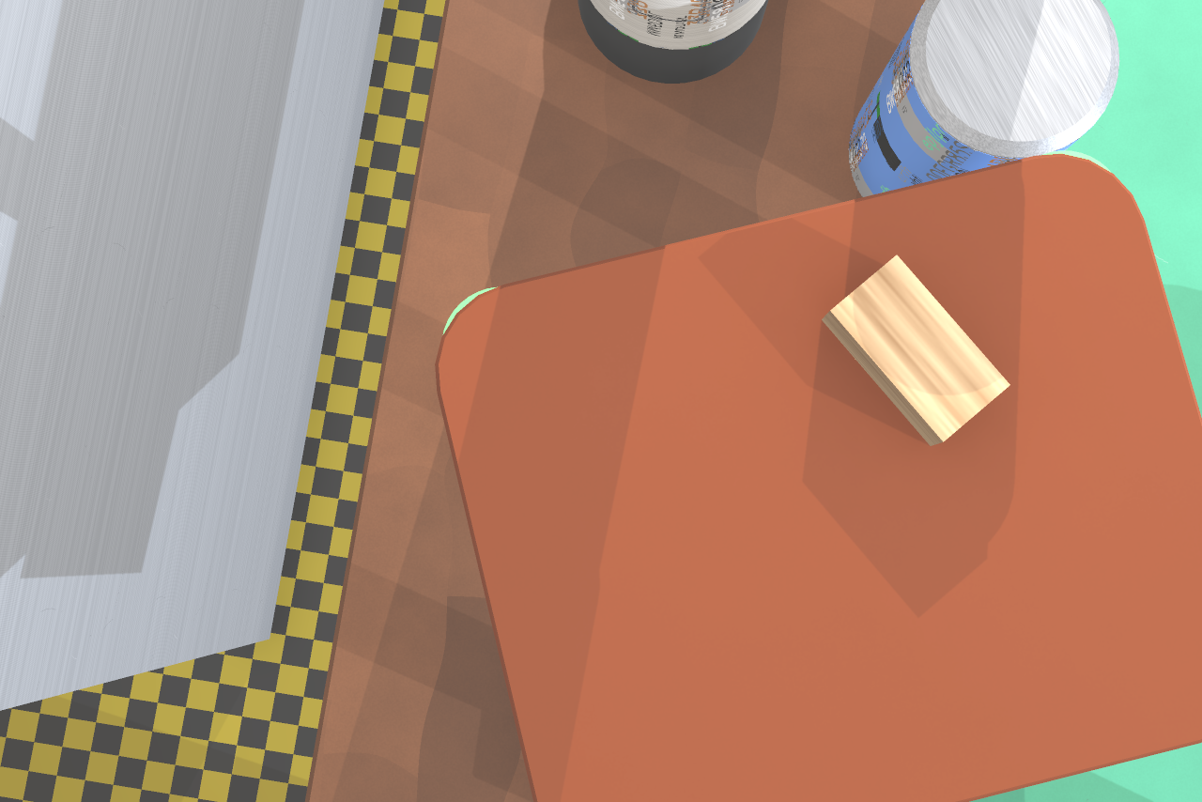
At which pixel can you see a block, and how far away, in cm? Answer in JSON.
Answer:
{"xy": [915, 351], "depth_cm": 34.6}

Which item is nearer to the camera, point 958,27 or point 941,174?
point 958,27

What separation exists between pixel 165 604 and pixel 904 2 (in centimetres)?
66.3

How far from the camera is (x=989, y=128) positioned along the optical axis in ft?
1.484

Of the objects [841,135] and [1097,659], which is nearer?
[1097,659]

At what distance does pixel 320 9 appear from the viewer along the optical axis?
1168mm

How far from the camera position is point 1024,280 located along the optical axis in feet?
1.186

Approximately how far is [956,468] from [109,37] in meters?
0.553

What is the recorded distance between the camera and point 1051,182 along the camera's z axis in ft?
1.195

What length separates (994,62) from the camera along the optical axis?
455 mm

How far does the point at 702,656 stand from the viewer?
0.352m

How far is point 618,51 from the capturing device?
0.563 metres

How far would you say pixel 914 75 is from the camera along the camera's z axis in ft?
1.502

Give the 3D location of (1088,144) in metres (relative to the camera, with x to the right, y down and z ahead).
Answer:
(0.193, -0.102, 0.577)

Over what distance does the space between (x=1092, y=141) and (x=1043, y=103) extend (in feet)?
0.448

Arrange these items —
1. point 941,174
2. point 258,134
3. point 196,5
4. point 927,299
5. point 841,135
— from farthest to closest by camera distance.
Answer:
1. point 258,134
2. point 196,5
3. point 841,135
4. point 941,174
5. point 927,299

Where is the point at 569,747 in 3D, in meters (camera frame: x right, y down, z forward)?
(-0.008, 0.083, 0.350)

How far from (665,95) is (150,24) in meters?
0.361
